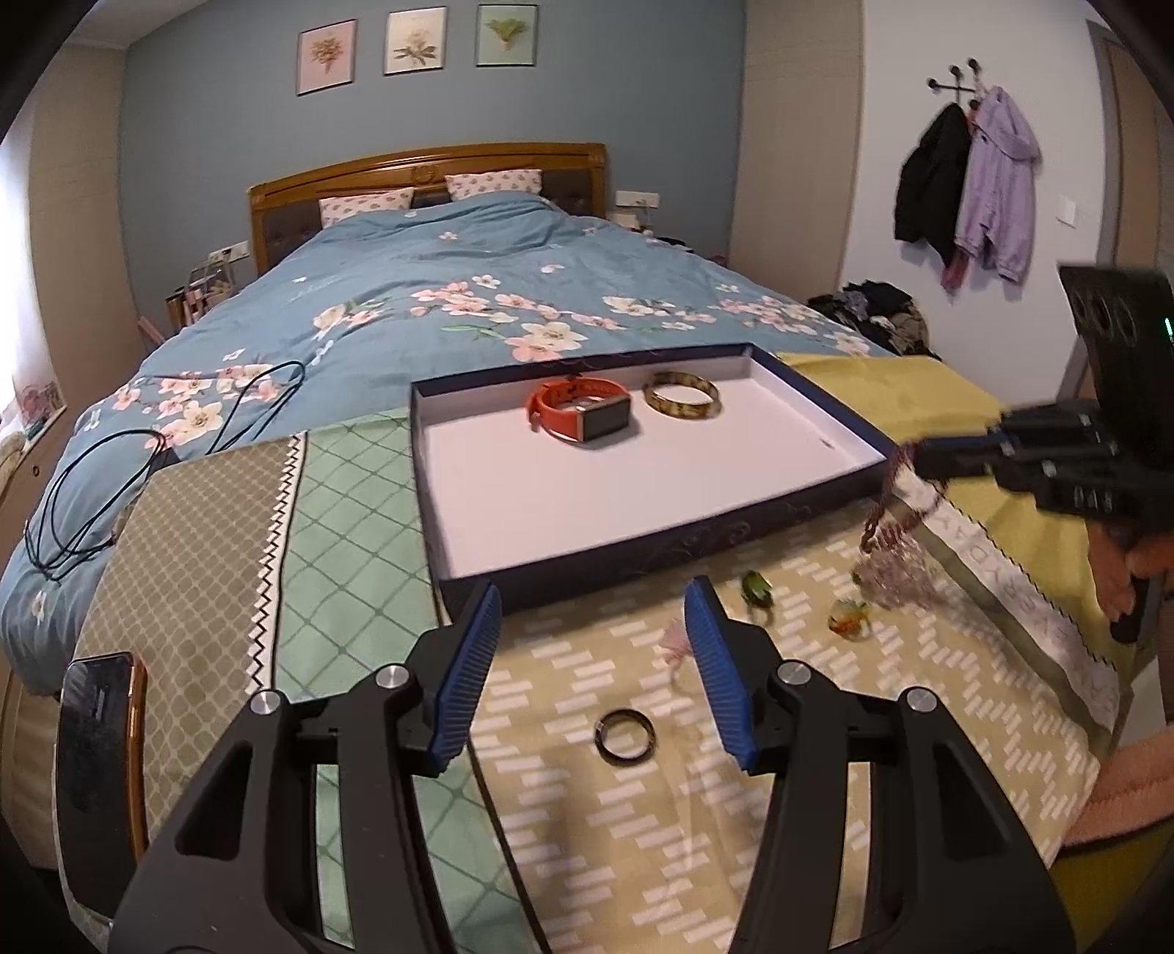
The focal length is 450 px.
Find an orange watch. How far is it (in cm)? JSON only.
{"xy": [585, 412], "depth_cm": 28.8}
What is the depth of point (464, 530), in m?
0.233
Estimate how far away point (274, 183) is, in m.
1.449
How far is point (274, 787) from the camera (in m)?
0.043
